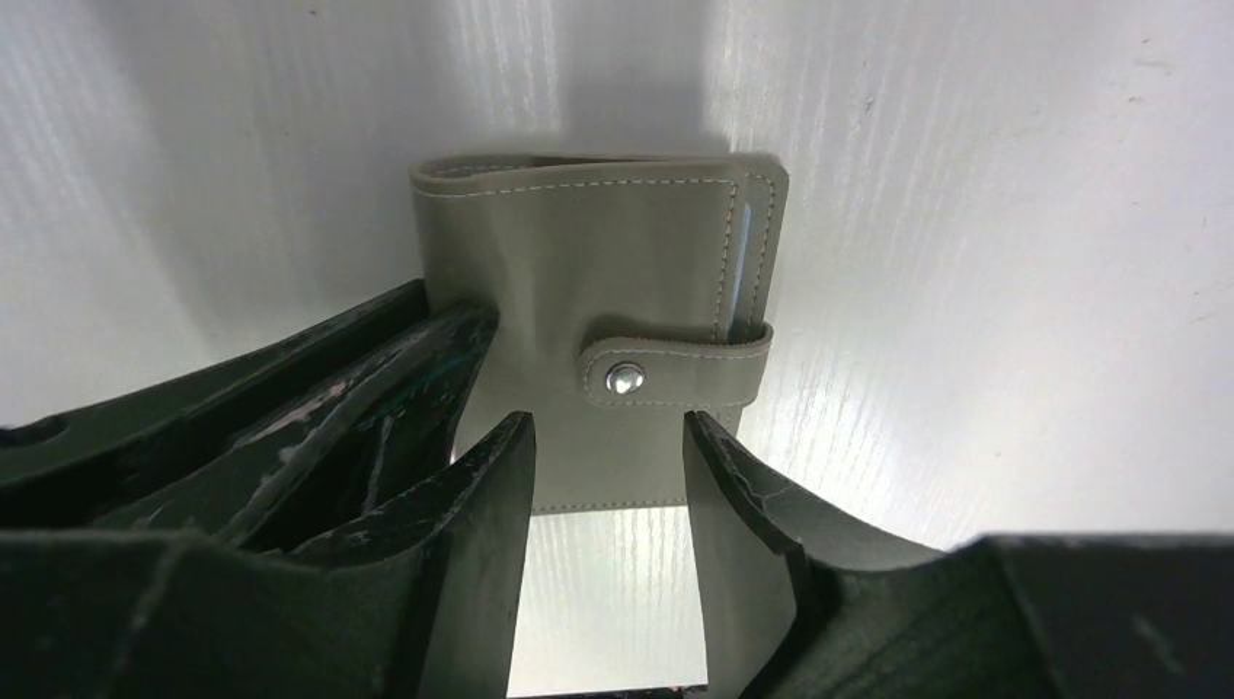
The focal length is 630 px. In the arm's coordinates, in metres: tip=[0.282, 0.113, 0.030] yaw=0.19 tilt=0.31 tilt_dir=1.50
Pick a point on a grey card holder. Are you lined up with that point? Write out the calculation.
Grey card holder: at (614, 248)
Where the gripper would land: (603, 387)
Gap right in the picture ~ 0.003 m
Gap up in the picture ~ 0.037 m
Picture right, in the arm's axes = (cos(yaw), sin(yaw)) = (cos(0.19), sin(0.19)) = (0.982, 0.189)
Picture up, in the arm's axes = (-sin(yaw), cos(yaw)) = (-0.189, 0.982)
Move = gap right * picture right + gap up * picture up = 0.003 * (0.982, 0.189) + 0.037 * (-0.189, 0.982) = (-0.004, 0.037) m
Target = tip + move = (0.282, 0.113) + (-0.004, 0.037) = (0.278, 0.150) m
Distance to move = sqrt((-0.004)**2 + 0.037**2) = 0.037 m
Lined up (within 0.02 m)? 0.037 >= 0.02, so no
